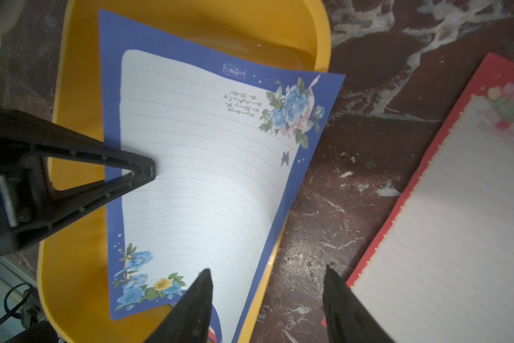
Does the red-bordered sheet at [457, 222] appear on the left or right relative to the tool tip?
right
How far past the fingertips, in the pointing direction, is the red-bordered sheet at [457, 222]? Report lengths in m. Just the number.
0.06
